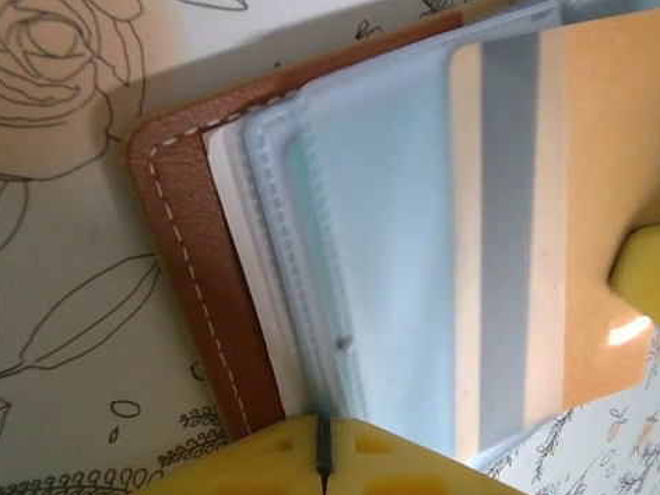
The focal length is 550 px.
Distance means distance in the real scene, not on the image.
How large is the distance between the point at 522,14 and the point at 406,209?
3.8 cm

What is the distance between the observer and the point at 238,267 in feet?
0.24

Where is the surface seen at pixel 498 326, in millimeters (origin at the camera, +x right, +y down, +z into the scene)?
(33, 15, 106)

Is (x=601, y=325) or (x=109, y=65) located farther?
(x=601, y=325)

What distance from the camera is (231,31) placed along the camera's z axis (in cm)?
6.9

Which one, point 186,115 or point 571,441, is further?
point 571,441

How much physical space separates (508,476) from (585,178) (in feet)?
0.31

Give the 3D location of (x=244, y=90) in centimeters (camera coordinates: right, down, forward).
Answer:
(-1.1, -2.0, 6.8)

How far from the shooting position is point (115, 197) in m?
0.07

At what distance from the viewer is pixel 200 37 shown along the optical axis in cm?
6.7

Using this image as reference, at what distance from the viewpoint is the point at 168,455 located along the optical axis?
80 mm

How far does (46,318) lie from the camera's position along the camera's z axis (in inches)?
2.51

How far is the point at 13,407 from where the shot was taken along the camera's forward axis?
0.210 feet

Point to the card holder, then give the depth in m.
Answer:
(175, 260), 0.070 m

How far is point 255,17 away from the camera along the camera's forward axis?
71 millimetres

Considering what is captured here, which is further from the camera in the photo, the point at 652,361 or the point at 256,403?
the point at 652,361

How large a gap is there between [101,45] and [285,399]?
0.184 ft
